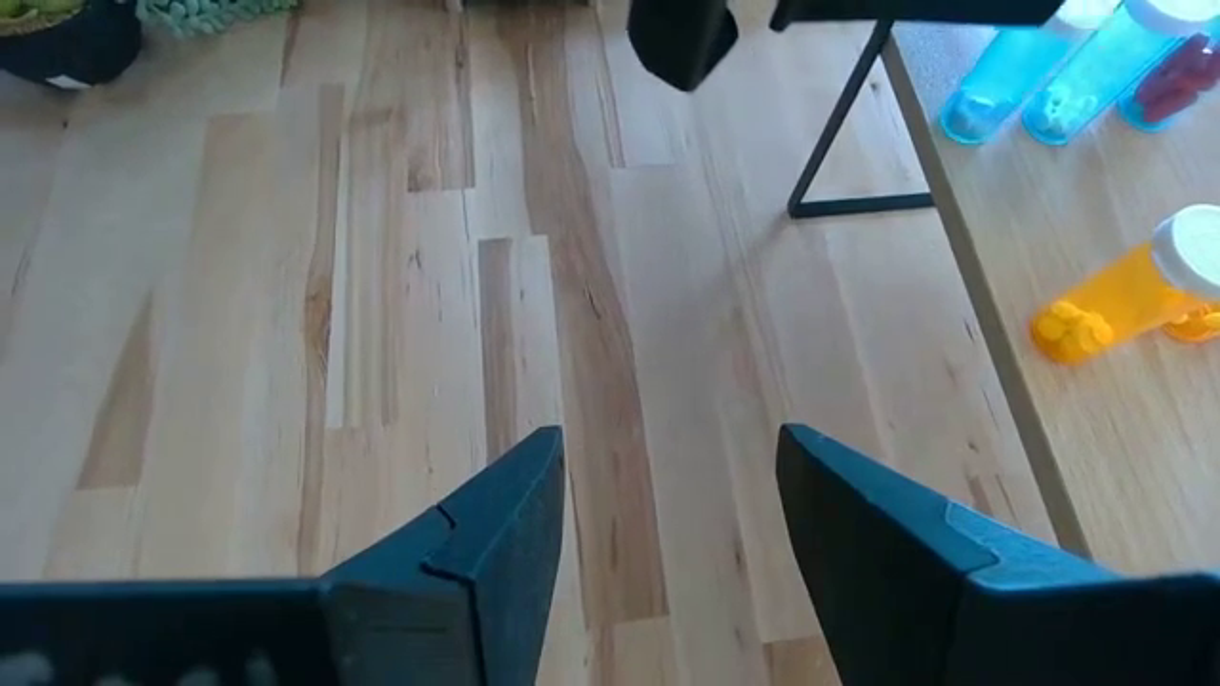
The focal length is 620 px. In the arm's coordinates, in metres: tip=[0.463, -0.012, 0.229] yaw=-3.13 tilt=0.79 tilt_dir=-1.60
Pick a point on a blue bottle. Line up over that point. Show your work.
Blue bottle: at (1026, 50)
Spot straight below the gripper: (626, 564)
Offset right in the image ≈ 0.137 m
Offset up in the image ≈ 0.160 m
Image right, in the arm's axes = (cos(yaw), sin(yaw)) = (cos(-3.13), sin(-3.13)) = (-1.000, -0.012)
Image up, in the arm's axes = (-sin(yaw), cos(yaw)) = (0.012, -1.000)
Move = offset right * image right + offset up * image up = 0.137 * (-1.000, -0.012) + 0.160 * (0.012, -1.000) = (-0.135, -0.162) m
Target = tip + move = (0.463, -0.012) + (-0.135, -0.162) = (0.328, -0.174) m
Distance to move = sqrt((-0.135)^2 + (-0.162)^2) = 0.211 m
Lined up before moving (within 0.02 m)? 0.211 >= 0.02, so no
